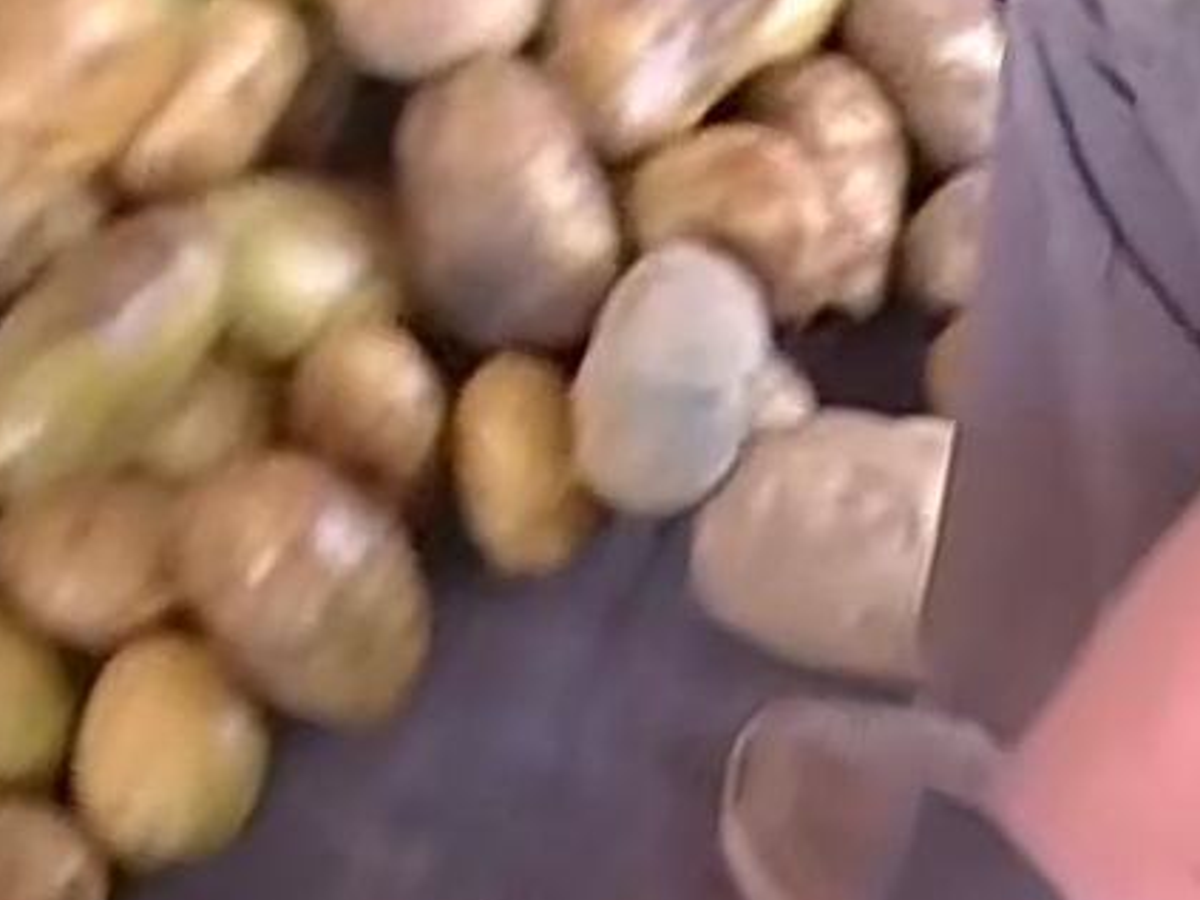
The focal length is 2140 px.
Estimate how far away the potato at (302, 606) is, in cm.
67.2
